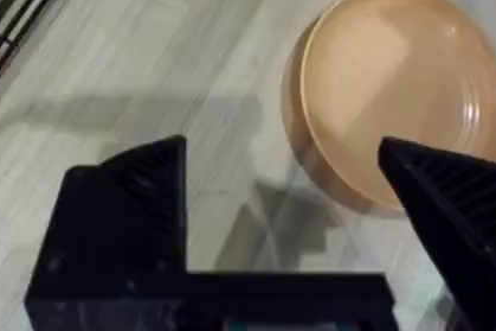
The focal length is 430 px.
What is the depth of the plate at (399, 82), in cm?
35.6
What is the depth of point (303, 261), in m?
0.313
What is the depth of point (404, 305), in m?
0.319
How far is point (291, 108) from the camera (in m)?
0.334
